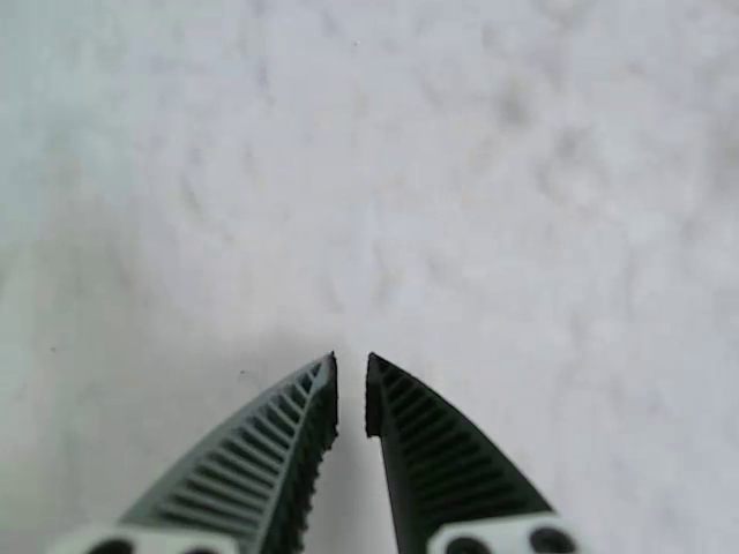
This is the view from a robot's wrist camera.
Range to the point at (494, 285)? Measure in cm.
around 12.2 cm

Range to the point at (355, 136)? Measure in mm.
around 129 mm

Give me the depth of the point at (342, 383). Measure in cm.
around 12.4 cm

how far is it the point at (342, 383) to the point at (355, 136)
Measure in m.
around 0.060 m

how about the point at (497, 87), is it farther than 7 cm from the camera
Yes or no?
yes

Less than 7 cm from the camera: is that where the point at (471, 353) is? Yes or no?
no

